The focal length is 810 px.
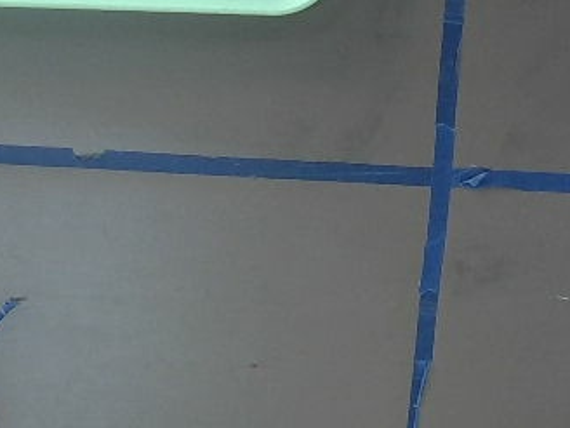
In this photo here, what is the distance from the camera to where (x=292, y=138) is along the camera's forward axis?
417 millimetres

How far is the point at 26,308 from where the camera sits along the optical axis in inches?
17.36

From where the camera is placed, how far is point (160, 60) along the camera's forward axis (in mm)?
413

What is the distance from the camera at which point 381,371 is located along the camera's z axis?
0.438 metres

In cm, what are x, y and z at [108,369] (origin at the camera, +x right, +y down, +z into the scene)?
(-9.7, 8.6, 44.5)

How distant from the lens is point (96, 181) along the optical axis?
1.399 ft

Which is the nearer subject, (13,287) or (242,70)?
(242,70)

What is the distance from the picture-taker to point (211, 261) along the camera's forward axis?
0.431m

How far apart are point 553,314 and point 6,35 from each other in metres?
0.317

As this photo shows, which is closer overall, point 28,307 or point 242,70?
point 242,70

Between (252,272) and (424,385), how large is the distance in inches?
4.49

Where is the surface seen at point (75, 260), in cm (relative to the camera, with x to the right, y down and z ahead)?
(-11.1, 2.5, 43.5)

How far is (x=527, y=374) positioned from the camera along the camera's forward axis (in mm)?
435

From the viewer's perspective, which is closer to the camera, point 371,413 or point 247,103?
point 247,103

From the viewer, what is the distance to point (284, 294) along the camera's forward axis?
0.433 metres

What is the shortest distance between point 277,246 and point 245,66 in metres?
0.093

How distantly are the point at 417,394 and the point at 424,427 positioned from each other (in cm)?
2.0

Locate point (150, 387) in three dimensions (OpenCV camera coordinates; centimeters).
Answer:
(-7.5, 9.6, 44.6)

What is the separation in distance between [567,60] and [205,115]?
0.602ft

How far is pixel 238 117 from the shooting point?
41.7 cm

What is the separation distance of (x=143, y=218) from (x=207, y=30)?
0.333 feet
